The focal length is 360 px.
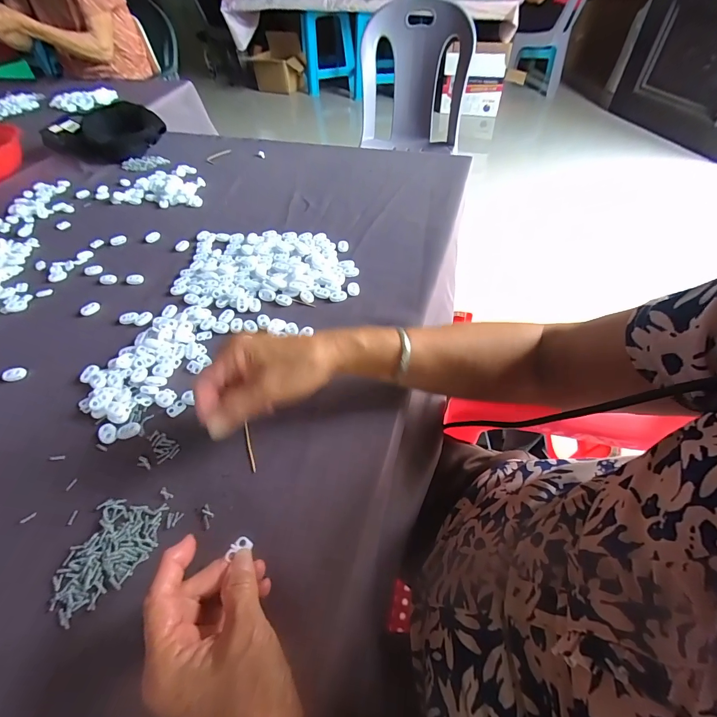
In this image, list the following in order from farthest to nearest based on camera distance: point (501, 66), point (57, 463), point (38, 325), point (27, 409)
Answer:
point (501, 66)
point (38, 325)
point (27, 409)
point (57, 463)

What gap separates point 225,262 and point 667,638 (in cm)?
56.3

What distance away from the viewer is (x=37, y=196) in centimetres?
69.2

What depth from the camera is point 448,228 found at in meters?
0.580

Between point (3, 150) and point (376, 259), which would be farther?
point (3, 150)

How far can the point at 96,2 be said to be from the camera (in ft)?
3.629

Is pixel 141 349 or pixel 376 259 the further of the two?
pixel 376 259

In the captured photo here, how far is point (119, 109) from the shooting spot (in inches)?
33.01

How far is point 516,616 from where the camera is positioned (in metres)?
0.236

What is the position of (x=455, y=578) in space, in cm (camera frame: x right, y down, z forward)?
(7.9, 18.0, 29.5)

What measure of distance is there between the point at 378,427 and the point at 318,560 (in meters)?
0.131

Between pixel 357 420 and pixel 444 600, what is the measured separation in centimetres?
16.9

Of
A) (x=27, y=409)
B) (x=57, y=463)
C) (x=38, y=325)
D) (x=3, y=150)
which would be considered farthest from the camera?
(x=3, y=150)

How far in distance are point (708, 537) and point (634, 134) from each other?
8.685 ft

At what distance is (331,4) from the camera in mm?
2087

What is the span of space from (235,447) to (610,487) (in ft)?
1.008

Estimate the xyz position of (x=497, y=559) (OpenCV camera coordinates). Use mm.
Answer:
(105, 152, 273)

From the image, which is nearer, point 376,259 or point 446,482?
point 446,482

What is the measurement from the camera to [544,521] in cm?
26.9

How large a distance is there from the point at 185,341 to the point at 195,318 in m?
0.038

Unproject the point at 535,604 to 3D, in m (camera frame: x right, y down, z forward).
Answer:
(0.113, 0.158, 0.230)

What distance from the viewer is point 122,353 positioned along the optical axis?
0.426 metres

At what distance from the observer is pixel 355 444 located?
36.6 centimetres
